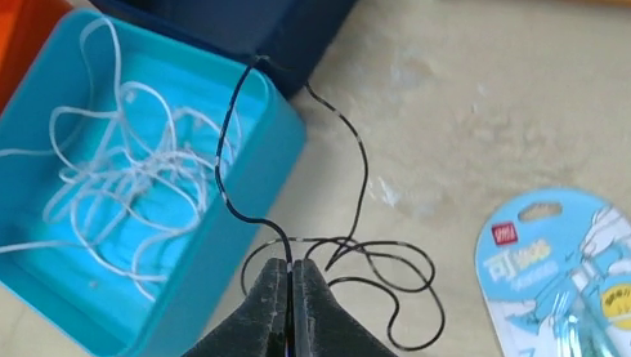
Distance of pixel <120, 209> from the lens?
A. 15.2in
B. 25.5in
A
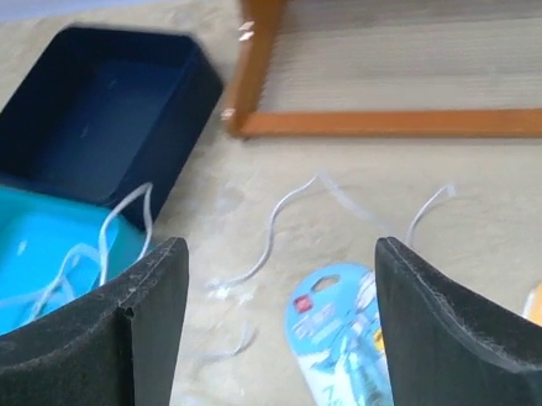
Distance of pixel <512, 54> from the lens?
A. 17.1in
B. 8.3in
A
